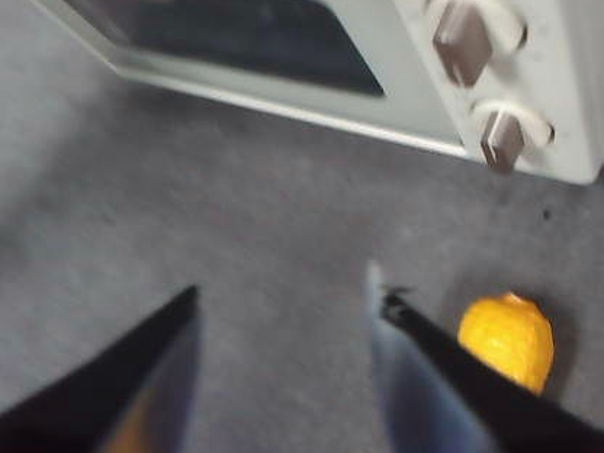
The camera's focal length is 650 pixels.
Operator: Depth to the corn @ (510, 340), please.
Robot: About 308 millimetres
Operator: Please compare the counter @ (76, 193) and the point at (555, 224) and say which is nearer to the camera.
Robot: The point at (555, 224)
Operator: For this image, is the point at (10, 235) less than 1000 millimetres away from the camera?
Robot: Yes
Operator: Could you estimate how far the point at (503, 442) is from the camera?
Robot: About 78 millimetres
